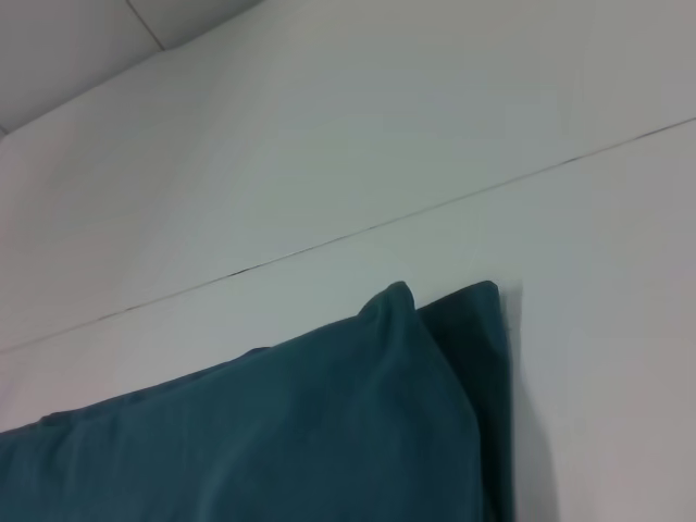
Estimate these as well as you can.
Input: What distance is the shirt seen at (326,435) from the camera at? Give it in millimeters. No need to be exact. Reply in plain English.
Output: The z-distance from the camera to the shirt seen at (326,435) is 320mm.
Input: How far is the spot at pixel (66,54) from where the picture was taken? Give it in millimeters. No need to be exact. Reply in plain English.
Output: From the viewpoint of this photo, the spot at pixel (66,54) is 1060mm away.
Input: Work out how far the spot at pixel (481,418) is from the shirt seen at (326,435). Give it in millimeters. No need to be exact. Reply in plain English.
Output: The spot at pixel (481,418) and the shirt seen at (326,435) are 75mm apart.
Input: Can you measure the spot at pixel (231,77) to the spot at pixel (211,301)? Give it in millimeters. No need to be exact. Reply in plain English.
Output: The spot at pixel (231,77) and the spot at pixel (211,301) are 404mm apart.
Input: Could you check if the spot at pixel (601,493) is closer to the camera than 100mm? Yes or no?
Output: No.
Input: Distance of the spot at pixel (675,443) from camera < 140mm? Yes or no?
Output: No.
Input: How far from the camera would you say the spot at pixel (211,301) is? Give it in millimeters. No need to be exact. Reply in plain English.
Output: The camera sees the spot at pixel (211,301) at a depth of 496mm.
